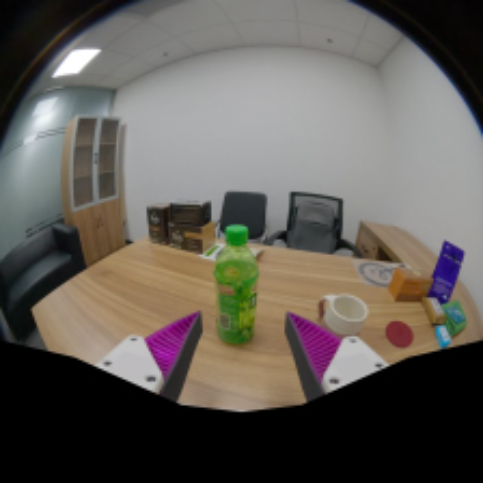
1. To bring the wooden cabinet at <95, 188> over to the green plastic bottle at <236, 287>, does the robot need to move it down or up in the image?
down
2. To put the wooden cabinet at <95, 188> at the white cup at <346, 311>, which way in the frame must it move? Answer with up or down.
down
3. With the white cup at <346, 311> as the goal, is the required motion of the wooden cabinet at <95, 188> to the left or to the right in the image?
right
